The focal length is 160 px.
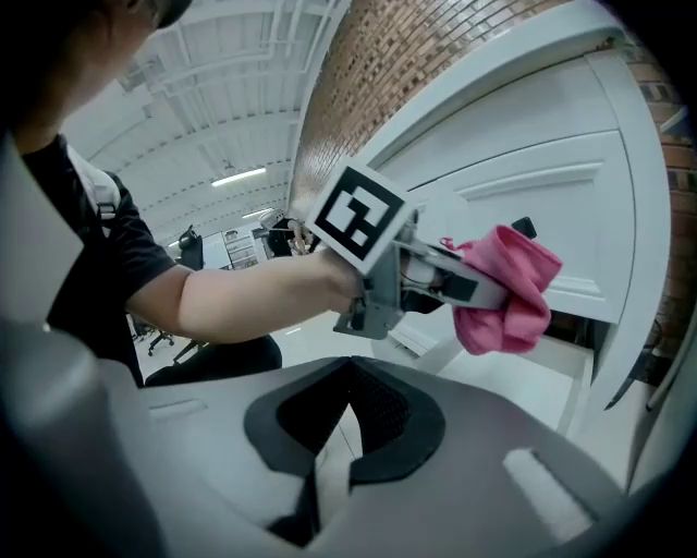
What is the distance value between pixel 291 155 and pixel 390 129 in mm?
4359

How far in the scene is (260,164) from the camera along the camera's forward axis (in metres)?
3.398

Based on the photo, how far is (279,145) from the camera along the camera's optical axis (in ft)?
9.505

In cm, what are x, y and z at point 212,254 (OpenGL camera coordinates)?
(-394.5, 66.1, -392.0)

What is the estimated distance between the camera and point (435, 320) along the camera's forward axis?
0.399 m

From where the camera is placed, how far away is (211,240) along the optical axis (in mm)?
3907

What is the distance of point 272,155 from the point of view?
318.4 centimetres

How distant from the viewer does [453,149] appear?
8.17 inches

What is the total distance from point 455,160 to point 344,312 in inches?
11.79

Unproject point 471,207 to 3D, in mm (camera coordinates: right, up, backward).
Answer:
(202, 116, -226)

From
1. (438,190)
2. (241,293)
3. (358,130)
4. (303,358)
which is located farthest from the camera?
(358,130)

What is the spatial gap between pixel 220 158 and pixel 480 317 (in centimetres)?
473.1

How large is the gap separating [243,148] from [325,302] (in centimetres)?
434.4

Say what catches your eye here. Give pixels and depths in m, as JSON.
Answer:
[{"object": "long strip lamp", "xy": [243, 174], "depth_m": 3.432}]

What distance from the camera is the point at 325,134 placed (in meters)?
1.558

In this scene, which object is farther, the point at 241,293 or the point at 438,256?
the point at 241,293

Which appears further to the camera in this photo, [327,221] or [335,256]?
[335,256]

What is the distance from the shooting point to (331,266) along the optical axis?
0.457 ft
